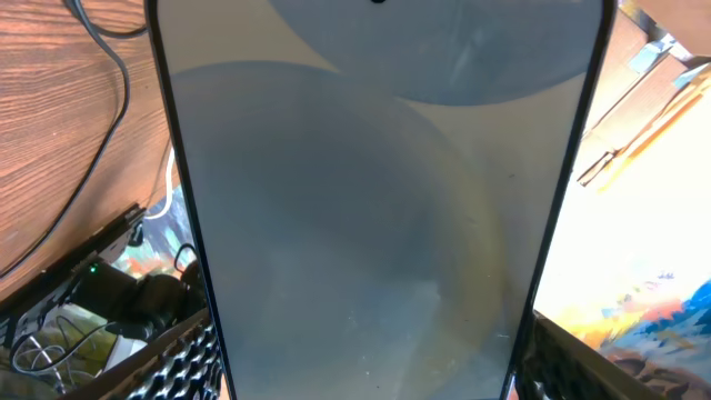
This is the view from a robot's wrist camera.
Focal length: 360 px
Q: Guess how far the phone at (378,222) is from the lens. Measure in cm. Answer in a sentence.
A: The range from the camera to the phone at (378,222) is 7.3cm.
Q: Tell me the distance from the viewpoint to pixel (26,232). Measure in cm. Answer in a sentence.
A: The distance between the lens and pixel (26,232) is 36.9cm.
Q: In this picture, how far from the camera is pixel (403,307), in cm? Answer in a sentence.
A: The camera is separated from pixel (403,307) by 8.1cm.
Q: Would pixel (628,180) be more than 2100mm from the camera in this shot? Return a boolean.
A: false
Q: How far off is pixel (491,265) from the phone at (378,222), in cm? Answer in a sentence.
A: The actual distance between the phone at (378,222) and pixel (491,265) is close to 2.6cm.
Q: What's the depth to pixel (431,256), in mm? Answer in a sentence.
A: Pixel (431,256) is at a depth of 75mm.
